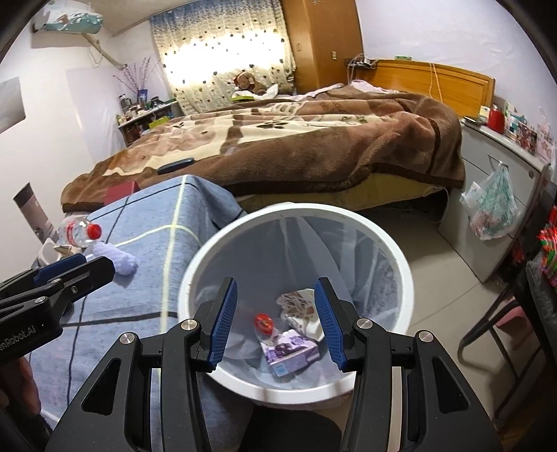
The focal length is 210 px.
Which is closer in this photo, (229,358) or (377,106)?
(229,358)

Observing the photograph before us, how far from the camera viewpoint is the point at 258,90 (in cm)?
204.1

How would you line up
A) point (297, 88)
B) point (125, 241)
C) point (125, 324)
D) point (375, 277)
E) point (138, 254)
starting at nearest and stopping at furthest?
point (125, 324) < point (375, 277) < point (138, 254) < point (125, 241) < point (297, 88)

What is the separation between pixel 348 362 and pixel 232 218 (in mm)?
464

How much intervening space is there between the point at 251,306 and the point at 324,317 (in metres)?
0.215

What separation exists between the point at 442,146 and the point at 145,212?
925 mm

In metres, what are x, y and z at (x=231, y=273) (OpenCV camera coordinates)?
(-0.055, 0.056, 0.278)

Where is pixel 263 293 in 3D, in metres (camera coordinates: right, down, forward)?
(-0.014, 0.092, 0.309)

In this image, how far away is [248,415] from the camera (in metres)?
0.195

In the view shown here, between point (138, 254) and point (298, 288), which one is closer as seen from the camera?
point (138, 254)

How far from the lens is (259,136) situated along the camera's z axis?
2.496 feet

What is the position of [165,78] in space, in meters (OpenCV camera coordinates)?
(-1.277, -1.819, 1.823)

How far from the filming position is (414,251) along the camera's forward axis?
0.790 m

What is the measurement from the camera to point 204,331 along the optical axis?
0.242 feet

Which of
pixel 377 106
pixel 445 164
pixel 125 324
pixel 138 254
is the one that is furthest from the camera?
pixel 377 106

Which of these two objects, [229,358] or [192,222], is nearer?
[229,358]

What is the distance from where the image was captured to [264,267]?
30.7 centimetres

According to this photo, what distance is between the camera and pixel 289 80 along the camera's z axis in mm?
2080

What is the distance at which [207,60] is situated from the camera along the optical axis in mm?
1827

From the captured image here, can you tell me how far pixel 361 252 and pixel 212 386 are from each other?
235 millimetres

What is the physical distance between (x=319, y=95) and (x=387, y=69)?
24.93 inches

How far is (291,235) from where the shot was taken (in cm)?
30.3

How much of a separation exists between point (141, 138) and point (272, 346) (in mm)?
1539
